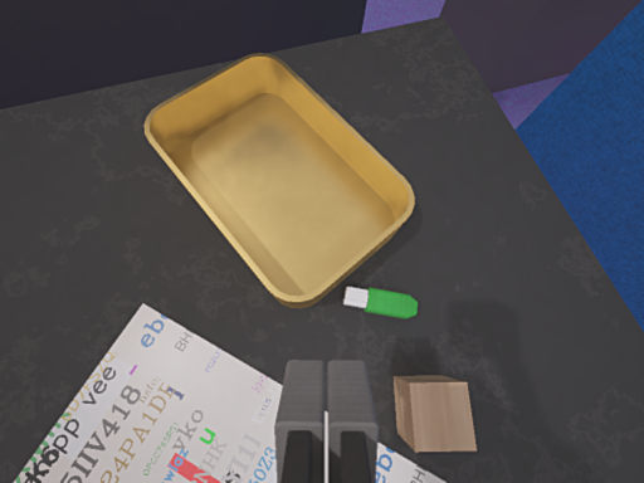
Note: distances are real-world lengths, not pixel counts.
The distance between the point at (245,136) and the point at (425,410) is 9.2 inches.
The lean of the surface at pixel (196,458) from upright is 90°.
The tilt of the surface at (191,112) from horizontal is 90°.
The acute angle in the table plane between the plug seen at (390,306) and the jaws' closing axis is 10°.
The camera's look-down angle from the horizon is 72°.
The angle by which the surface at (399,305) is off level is 1°.
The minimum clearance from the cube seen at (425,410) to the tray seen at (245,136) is 2.7 inches.
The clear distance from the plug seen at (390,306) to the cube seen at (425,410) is 1.4 inches.
